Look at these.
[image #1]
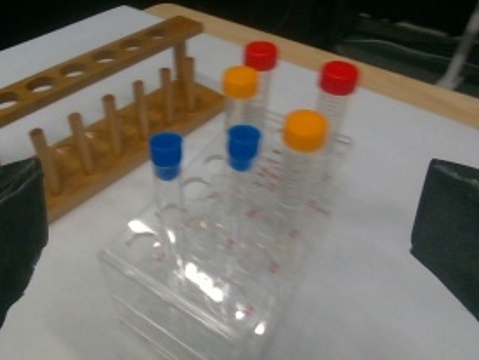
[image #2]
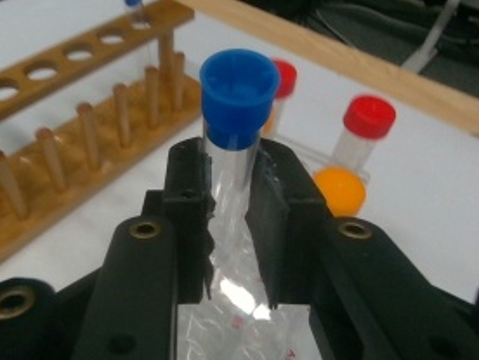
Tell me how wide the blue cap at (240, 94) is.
1.2 centimeters
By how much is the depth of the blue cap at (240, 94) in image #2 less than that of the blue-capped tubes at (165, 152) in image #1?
10.9 centimeters
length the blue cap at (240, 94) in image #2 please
1.9 centimeters
